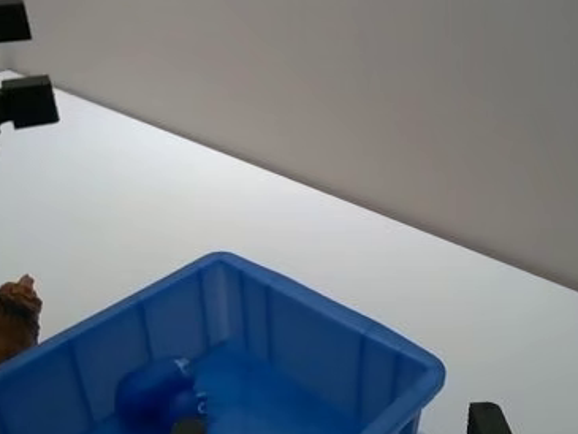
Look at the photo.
sensor-to-spot at (517, 8) distance (mm): 465
camera proximity the spot at (220, 111) vs the spot at (282, 409): spot at (282, 409)
distance from camera to the spot at (216, 301) (mm): 420
